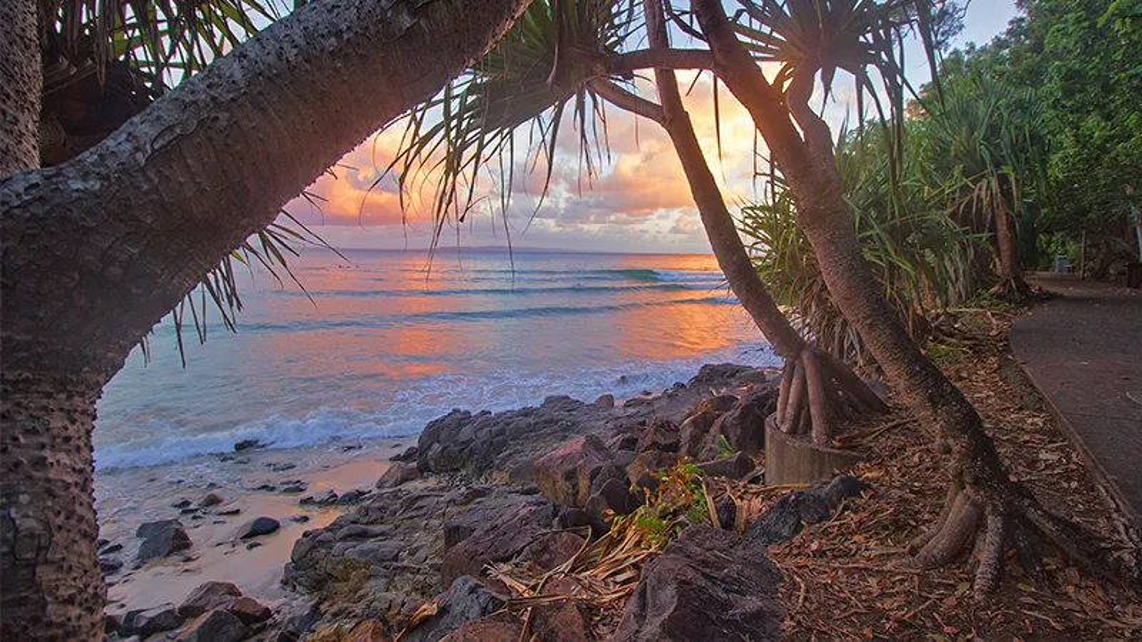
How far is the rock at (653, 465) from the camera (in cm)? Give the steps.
Endpoints: (628, 479), (676, 454)
True span ≈ 35.9 cm
Apparent span = √((676 − 628)² + (479 − 454)²) = 54 px
Focal length ≈ 600 px
Depth = focal length × true span ÷ apparent span = 600 × 35.9 ÷ 54 = 398.9 cm
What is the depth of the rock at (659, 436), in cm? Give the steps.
Endpoints: (639, 437), (680, 437)
True span ≈ 33.2 cm
Apparent span = 680 − 639 = 41 px
Depth = focal length × true span ÷ apparent span = 600 × 33.2 ÷ 41 = 485.9 cm
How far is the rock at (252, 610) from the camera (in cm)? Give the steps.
Endpoints: (232, 597), (264, 622)
True span ≈ 27.4 cm
Apparent span = √((264 − 232)² + (622 − 597)²) = 41 px
Depth = focal length × true span ÷ apparent span = 600 × 27.4 ÷ 41 = 401.0 cm
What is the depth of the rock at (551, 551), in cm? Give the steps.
Endpoints: (529, 563), (579, 536)
True span ≈ 31.0 cm
Apparent span = √((579 − 529)² + (563 − 536)²) = 57 px
Depth = focal length × true span ÷ apparent span = 600 × 31.0 ÷ 57 = 326.3 cm
